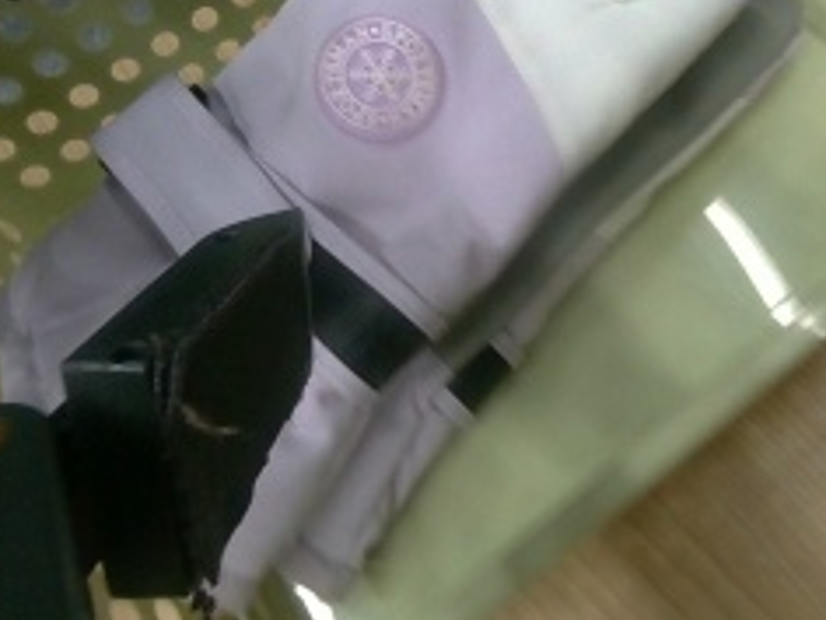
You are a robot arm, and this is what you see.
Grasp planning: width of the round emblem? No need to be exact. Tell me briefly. 28 millimetres, roughly.
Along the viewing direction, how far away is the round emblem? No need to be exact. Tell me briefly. Roughly 180 millimetres from the viewpoint.
